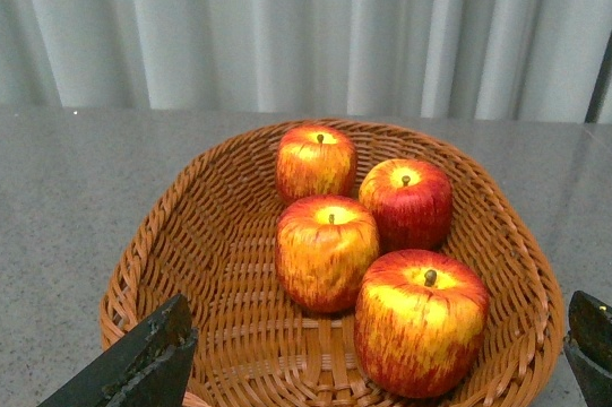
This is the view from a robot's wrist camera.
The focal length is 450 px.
A grasp on the apple near (x=423, y=304) requires a jaw opening of about 0.062 m.
Measured from the camera, the apple near (x=423, y=304) is 0.203 m away.
